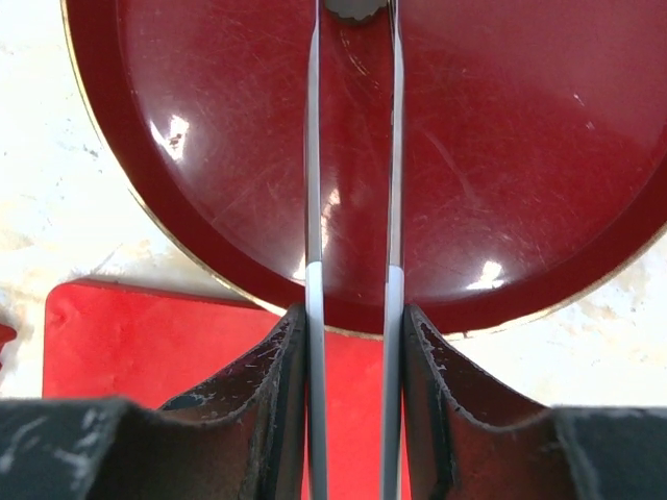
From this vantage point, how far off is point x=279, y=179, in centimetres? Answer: approx. 22.6 cm
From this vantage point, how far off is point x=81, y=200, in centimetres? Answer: approx. 23.9 cm
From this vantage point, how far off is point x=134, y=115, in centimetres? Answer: approx. 22.4 cm
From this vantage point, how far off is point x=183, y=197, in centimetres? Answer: approx. 22.8 cm
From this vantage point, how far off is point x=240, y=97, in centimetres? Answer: approx. 22.3 cm
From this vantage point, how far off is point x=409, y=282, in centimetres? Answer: approx. 22.5 cm
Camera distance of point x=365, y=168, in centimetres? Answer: approx. 22.1 cm
